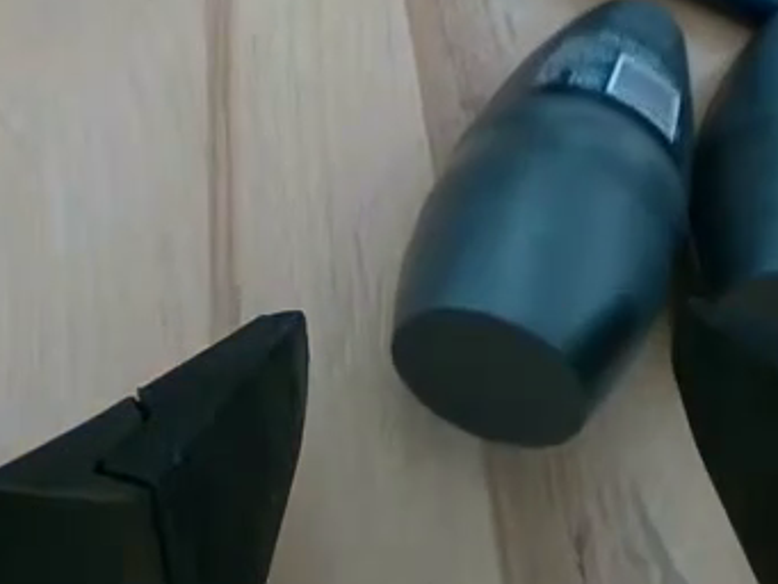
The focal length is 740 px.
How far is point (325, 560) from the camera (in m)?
0.123
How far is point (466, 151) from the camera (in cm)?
13.1
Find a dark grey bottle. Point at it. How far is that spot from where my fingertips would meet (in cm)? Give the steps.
Where the fingertips would meet: pixel (489, 325), depth ~ 11.0 cm
Dark grey bottle: pixel (548, 226), depth ~ 11.4 cm
Ahead = object depth - fingertip depth = 11.4 - 11.0 = 0.4 cm
Right of the fingertips ~ 0.9 cm
Down from the fingertips ~ -1.4 cm
Straight-line distance = sqrt(ahead**2 + right**2 + down**2) = sqrt(0.4**2 + 0.9**2 + (-1.4)**2) = 1.7 cm
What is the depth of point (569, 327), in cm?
10.6
